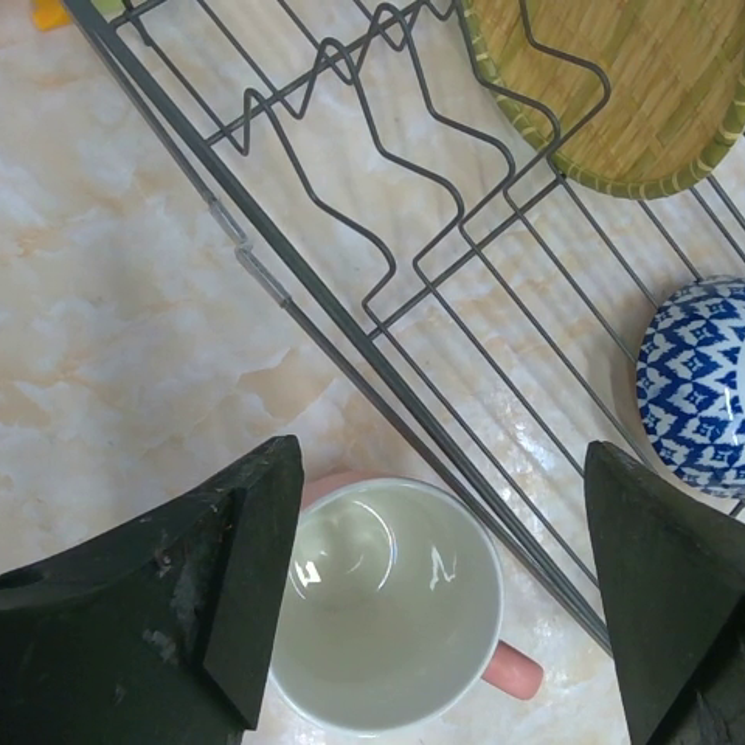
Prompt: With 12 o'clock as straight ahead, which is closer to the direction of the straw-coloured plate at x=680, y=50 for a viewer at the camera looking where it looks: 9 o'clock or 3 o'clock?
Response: 3 o'clock

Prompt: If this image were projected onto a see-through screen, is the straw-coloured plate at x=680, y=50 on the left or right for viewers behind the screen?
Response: Left

